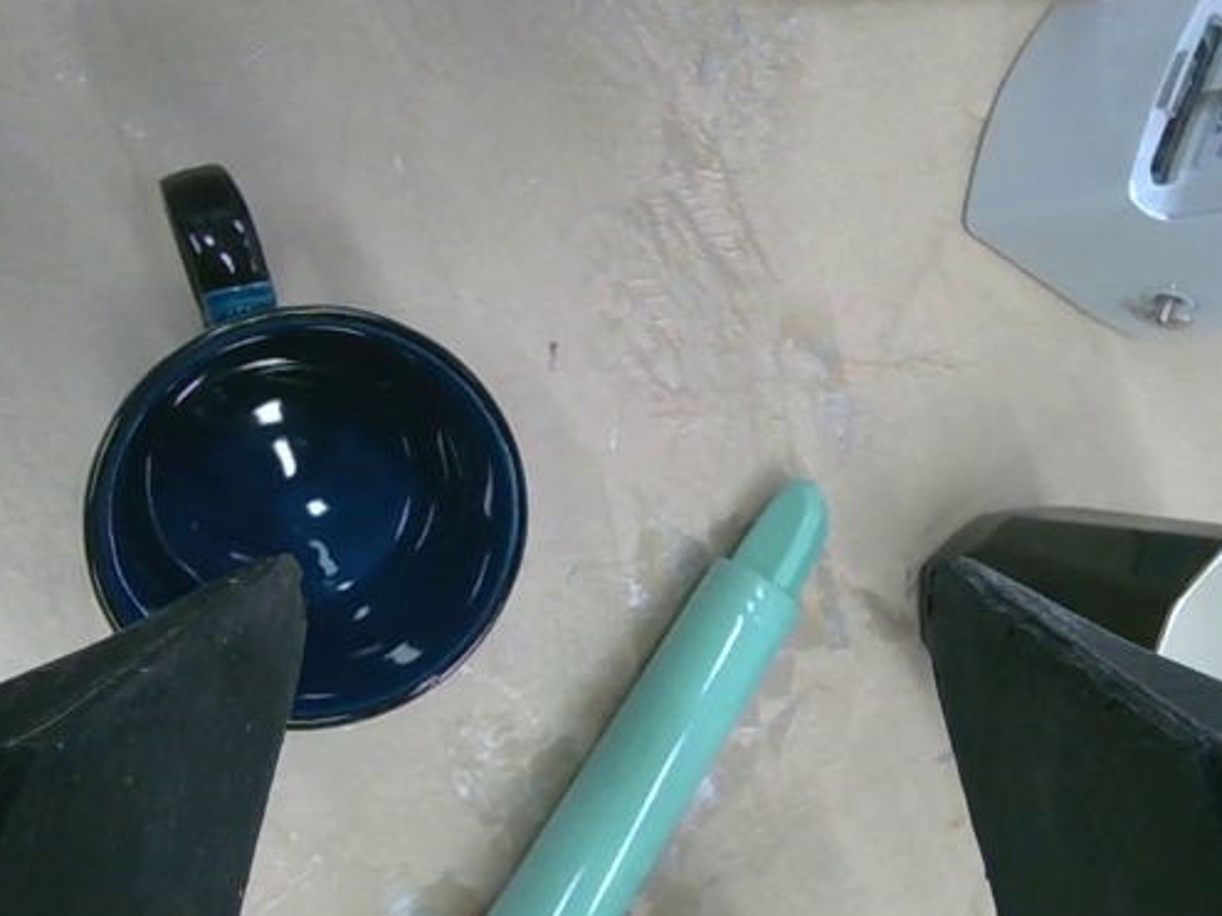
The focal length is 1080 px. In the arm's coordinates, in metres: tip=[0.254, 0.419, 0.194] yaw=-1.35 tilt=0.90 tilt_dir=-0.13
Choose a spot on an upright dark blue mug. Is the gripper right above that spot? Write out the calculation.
Upright dark blue mug: pixel (307, 497)
Going straight down, the gripper lands at: (380, 551)
Error right in the picture ≈ -0.019 m
Error up in the picture ≈ 0.015 m
Picture right, in the arm's axes = (cos(yaw), sin(yaw)) = (cos(-1.35), sin(-1.35)) = (0.219, -0.976)
Picture up, in the arm's axes = (-sin(yaw), cos(yaw)) = (0.976, 0.219)
Move = error right × picture right + error up × picture up = -0.019 × (0.219, -0.976) + 0.015 × (0.976, 0.219) = (0.010, 0.022) m
New position = tip + move = (0.254, 0.419) + (0.010, 0.022) = (0.264, 0.441) m
Length of the move = √(0.010² + 0.022²) = 0.024 m
Lined up (within 0.02 m)? 0.024 ≥ 0.02, so no
